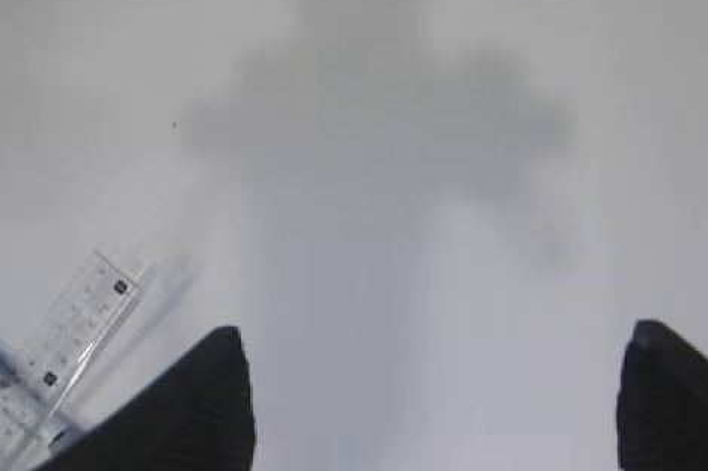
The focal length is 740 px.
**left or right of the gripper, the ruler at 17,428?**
Left

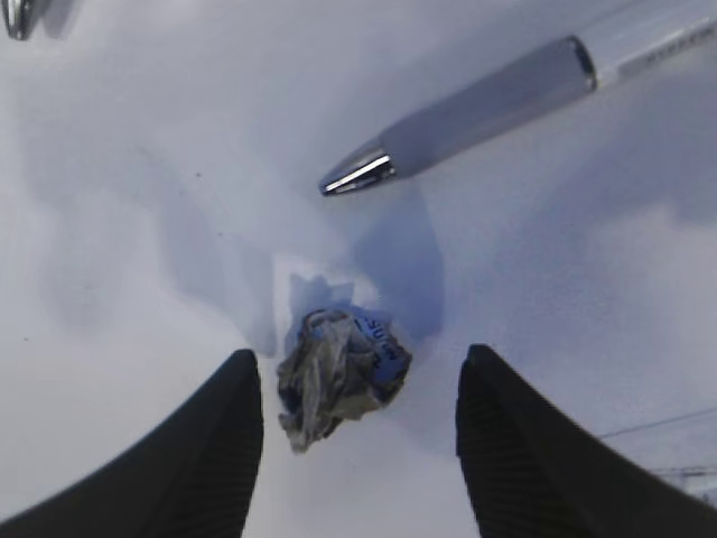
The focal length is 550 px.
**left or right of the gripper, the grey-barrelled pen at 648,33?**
Right

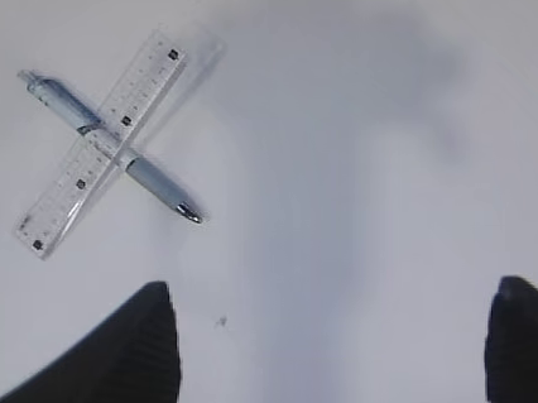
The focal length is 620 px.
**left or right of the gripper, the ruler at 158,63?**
Left

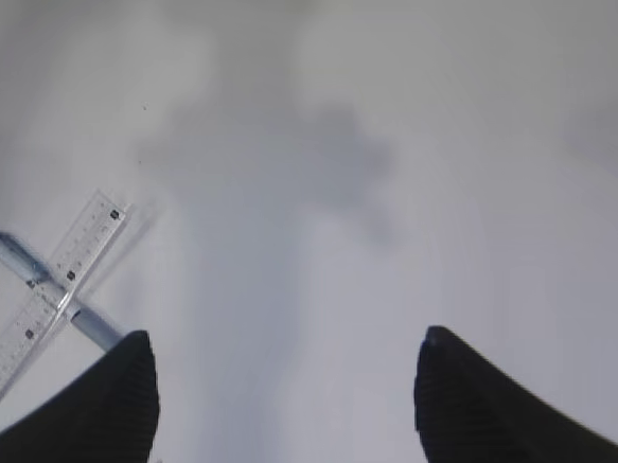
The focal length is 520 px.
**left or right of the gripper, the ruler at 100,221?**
Left

